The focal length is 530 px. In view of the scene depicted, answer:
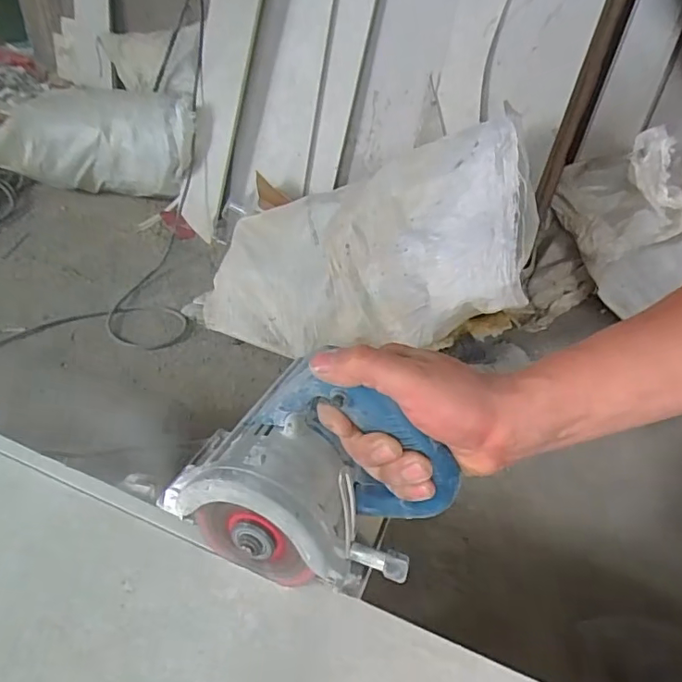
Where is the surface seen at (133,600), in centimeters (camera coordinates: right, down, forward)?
(-14.9, 18.6, 38.5)

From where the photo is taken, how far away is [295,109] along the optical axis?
112.7 centimetres

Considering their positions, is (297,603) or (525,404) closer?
(525,404)

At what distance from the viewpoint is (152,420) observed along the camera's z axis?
0.86 metres

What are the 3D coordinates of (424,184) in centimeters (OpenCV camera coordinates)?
(13.7, -25.8, 87.4)

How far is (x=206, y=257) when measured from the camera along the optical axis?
1236 mm

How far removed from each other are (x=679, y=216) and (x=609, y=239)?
0.441ft

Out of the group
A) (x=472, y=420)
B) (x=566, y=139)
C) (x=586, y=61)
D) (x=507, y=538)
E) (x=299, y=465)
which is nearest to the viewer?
(x=472, y=420)

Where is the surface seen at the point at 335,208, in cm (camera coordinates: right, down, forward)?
(-1.0, -24.6, 98.0)

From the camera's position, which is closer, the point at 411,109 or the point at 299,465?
the point at 299,465

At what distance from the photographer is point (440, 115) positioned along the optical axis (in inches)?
40.00

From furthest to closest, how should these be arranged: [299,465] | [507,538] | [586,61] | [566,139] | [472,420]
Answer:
[566,139] → [586,61] → [507,538] → [299,465] → [472,420]

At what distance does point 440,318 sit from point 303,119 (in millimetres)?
566

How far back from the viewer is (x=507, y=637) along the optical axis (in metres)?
0.66

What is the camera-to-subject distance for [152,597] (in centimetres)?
38.8

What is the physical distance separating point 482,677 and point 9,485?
397 millimetres

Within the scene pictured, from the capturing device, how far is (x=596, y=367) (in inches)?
13.21

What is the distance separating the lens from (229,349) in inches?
39.85

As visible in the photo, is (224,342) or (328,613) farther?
(224,342)

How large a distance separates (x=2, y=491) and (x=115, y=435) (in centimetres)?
41.3

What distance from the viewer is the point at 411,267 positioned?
871mm

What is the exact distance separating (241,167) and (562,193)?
70.6cm

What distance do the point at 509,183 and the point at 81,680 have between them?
2.444 feet
